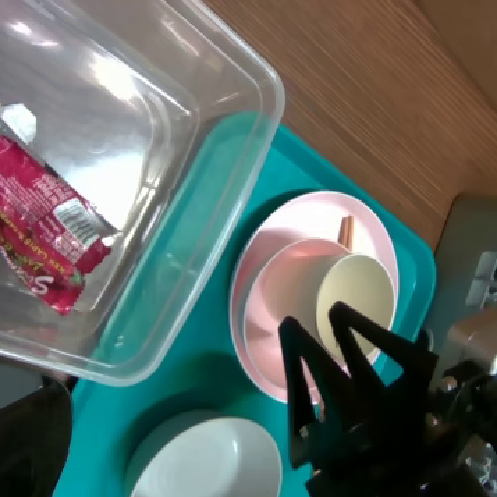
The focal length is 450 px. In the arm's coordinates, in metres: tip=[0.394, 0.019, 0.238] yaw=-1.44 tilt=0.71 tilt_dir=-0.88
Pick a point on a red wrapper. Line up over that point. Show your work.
Red wrapper: pixel (43, 223)
Spot straight below the gripper: (74, 276)
Error right in the image ≈ -0.015 m
Error up in the image ≈ 0.031 m
Image right, in the arm's axes = (cos(yaw), sin(yaw)) = (cos(-1.44), sin(-1.44)) = (0.130, -0.991)
Image up, in the arm's axes = (-sin(yaw), cos(yaw)) = (0.991, 0.130)
Move = error right × image right + error up × image up = -0.015 × (0.130, -0.991) + 0.031 × (0.991, 0.130) = (0.029, 0.019) m
Target = tip + move = (0.394, 0.019) + (0.029, 0.019) = (0.423, 0.038) m
Distance to move = √(0.029² + 0.019²) = 0.035 m
Lined up already (within 0.02 m)? 0.035 ≥ 0.02, so no
